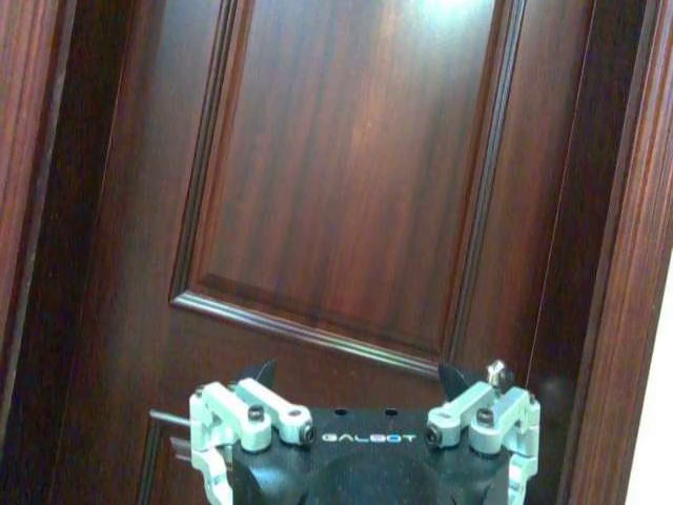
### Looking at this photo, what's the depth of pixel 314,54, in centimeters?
49.1

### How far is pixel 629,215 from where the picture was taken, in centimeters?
42.4

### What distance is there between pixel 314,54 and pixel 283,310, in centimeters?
28.0

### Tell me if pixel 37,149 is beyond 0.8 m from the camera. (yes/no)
No.

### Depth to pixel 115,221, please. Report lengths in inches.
18.1

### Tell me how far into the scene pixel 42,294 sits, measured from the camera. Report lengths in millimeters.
387

